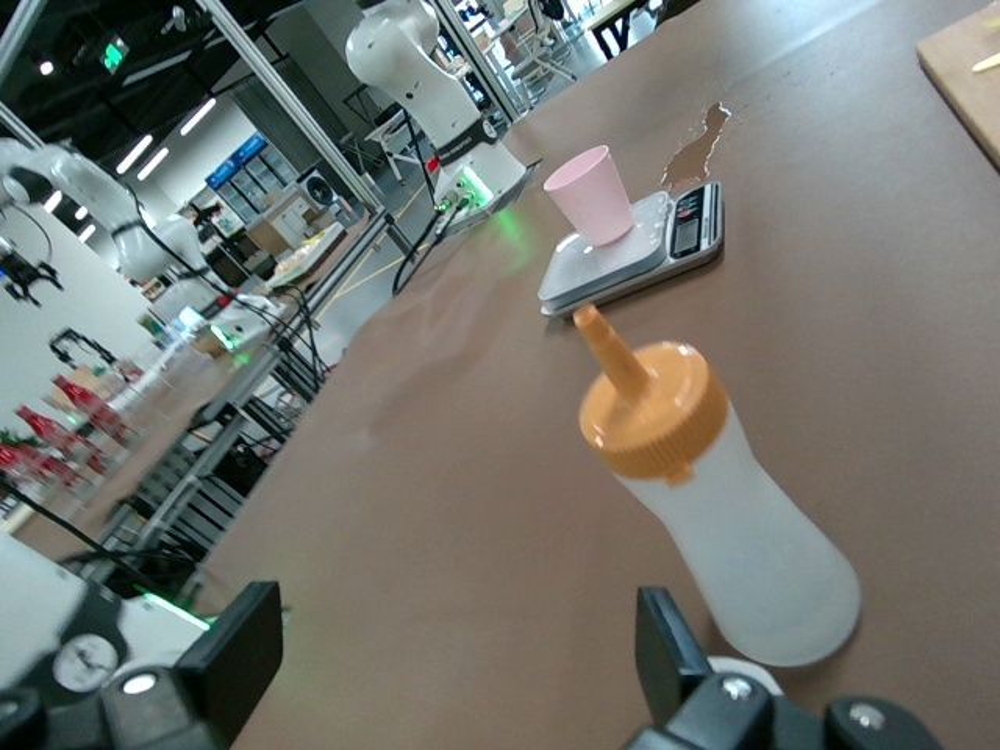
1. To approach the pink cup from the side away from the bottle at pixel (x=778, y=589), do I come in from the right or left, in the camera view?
Left
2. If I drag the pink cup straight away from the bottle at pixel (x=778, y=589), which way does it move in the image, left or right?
Left
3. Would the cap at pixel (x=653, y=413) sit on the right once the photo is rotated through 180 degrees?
No
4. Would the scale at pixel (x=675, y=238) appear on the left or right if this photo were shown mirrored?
Left
